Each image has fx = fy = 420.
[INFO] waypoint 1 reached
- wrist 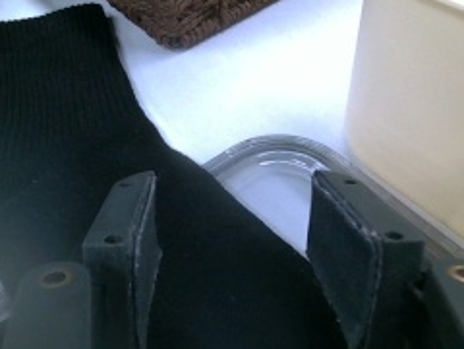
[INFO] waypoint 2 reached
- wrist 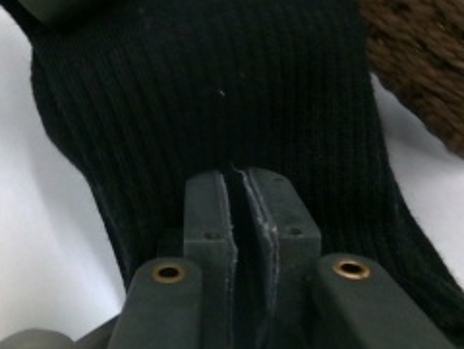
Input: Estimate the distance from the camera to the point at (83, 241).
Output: 0.124 m
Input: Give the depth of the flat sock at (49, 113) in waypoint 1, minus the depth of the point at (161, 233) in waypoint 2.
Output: 0.092 m
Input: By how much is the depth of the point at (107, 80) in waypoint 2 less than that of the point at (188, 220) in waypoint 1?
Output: 0.055 m
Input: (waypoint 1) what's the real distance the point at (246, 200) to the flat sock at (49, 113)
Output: 0.098 m
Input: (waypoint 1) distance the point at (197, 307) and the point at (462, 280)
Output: 0.060 m
